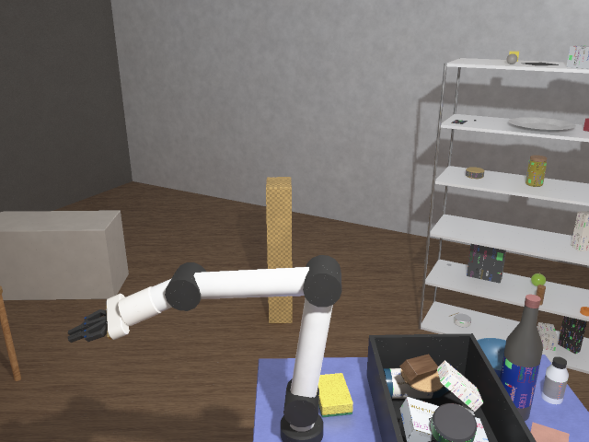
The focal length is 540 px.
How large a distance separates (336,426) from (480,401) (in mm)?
320

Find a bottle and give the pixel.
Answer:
(523, 358)

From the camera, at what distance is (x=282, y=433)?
1.148m

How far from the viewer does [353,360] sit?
1429 millimetres

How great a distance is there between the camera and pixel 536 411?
1248 millimetres

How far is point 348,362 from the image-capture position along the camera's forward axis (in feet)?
4.663

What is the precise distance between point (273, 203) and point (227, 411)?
955mm

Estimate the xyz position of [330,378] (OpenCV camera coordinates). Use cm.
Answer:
(8.9, 38.6, 130.7)

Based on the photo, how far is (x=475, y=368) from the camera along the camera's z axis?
4.224 ft

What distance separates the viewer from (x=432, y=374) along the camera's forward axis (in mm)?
1244

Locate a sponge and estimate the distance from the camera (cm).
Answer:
(334, 396), 124.8 cm

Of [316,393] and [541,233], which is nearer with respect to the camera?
[316,393]

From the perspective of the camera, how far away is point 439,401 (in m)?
1.276

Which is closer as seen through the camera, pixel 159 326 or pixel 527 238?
pixel 527 238

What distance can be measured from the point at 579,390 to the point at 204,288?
6.485 ft

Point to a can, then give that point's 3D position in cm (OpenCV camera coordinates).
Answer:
(453, 424), at (31.0, 39.6, 104.4)

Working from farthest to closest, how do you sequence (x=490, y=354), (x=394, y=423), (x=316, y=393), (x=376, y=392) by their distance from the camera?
(x=490, y=354), (x=376, y=392), (x=316, y=393), (x=394, y=423)

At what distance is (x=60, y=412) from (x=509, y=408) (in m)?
1.831

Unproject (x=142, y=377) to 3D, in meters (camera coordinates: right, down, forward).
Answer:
(-0.686, 0.703, 2.413)

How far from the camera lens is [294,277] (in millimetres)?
1025
